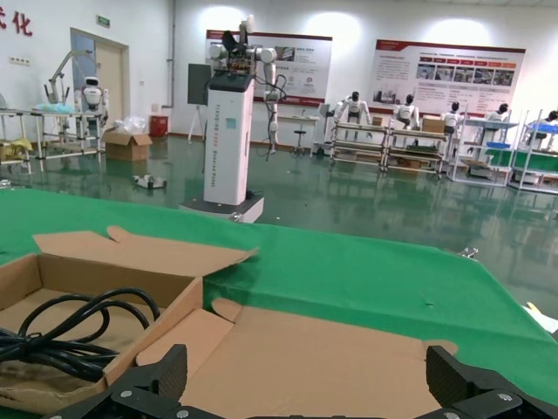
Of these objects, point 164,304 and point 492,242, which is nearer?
point 164,304

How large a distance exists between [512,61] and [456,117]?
1437 millimetres

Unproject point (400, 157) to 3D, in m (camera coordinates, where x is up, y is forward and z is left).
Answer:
(0.930, 5.867, -2.059)

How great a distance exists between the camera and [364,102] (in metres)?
6.143

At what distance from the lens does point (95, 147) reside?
533.2 centimetres

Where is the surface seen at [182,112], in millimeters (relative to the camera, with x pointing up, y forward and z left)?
(2066, 7083, 2042)

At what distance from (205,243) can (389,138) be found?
563.9 centimetres

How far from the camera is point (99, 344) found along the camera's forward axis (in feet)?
1.260

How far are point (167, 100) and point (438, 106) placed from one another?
5.310m

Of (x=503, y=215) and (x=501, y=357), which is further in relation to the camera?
(x=503, y=215)

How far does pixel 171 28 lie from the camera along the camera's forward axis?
22.337ft

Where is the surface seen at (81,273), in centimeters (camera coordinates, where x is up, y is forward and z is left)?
(-8.8, 47.9, 28.2)

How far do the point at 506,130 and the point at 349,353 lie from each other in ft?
20.326

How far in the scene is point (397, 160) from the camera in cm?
593.9

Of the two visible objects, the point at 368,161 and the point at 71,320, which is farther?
the point at 368,161

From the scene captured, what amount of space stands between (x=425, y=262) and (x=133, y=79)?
22.903ft

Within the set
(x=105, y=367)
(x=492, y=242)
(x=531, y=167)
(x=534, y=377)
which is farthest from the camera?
(x=531, y=167)

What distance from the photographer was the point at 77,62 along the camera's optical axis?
17.762 feet

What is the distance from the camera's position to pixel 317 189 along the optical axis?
14.576 feet

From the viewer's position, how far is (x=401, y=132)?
5.660m

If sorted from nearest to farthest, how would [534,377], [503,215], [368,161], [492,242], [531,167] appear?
[534,377]
[492,242]
[503,215]
[531,167]
[368,161]

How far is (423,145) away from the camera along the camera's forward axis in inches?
225.95

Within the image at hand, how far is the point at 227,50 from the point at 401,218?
2356 mm
